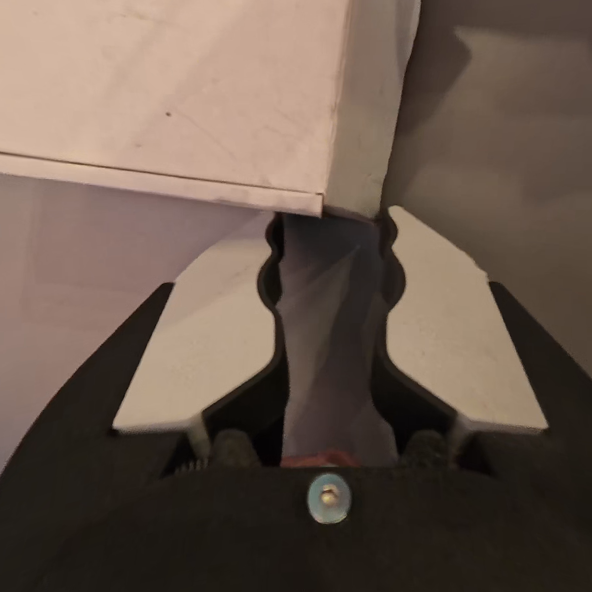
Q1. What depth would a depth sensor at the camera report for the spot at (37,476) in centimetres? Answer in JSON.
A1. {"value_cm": 6.4}

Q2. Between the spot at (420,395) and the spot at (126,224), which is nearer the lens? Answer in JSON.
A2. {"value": "spot at (420,395)"}

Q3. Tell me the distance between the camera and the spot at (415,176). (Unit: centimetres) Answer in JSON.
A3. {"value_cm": 13.7}

